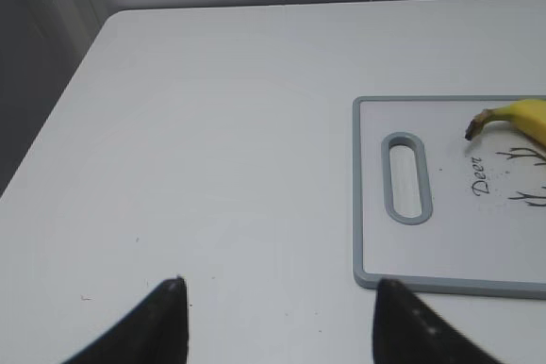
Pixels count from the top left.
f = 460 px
left or right for the banana
(a) right
(b) left
(a) right

depth of the banana
(a) 3358 millimetres
(b) 424 millimetres
(c) 1684 millimetres
(d) 845 millimetres
(b) 424 millimetres

